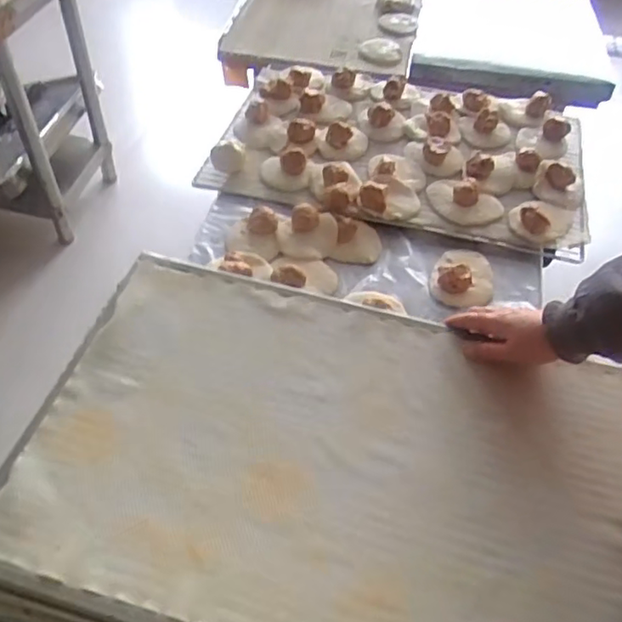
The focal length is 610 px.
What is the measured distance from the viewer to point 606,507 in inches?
22.75

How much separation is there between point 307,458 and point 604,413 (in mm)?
325

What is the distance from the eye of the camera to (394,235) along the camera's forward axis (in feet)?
2.979

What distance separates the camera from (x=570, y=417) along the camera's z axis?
0.649 meters

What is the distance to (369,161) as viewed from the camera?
996mm

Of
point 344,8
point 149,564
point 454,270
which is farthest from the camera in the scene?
point 344,8

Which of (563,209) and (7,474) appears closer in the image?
(7,474)

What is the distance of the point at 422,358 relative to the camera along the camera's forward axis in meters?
0.682

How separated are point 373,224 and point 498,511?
18.71 inches

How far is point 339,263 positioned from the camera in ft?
2.829

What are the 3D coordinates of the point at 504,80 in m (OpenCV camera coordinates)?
(0.386, -0.461, 1.223)

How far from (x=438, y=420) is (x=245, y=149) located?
0.586 meters

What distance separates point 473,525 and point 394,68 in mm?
903

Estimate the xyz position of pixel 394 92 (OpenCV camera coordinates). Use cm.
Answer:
(15.0, -39.1, 109.5)

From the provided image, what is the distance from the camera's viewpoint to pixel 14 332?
200.1 cm

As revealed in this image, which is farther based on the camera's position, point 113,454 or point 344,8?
point 344,8

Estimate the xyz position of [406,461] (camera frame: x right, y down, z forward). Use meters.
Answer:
(0.095, 0.149, 0.605)

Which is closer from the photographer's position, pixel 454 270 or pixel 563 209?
pixel 454 270

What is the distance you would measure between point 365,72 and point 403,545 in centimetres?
90.1

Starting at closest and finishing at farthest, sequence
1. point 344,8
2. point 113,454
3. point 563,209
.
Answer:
point 113,454 < point 563,209 < point 344,8

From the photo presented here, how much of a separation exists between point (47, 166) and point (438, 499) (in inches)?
62.11

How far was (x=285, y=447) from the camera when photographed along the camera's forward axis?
0.612 metres

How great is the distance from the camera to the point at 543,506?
0.580 metres
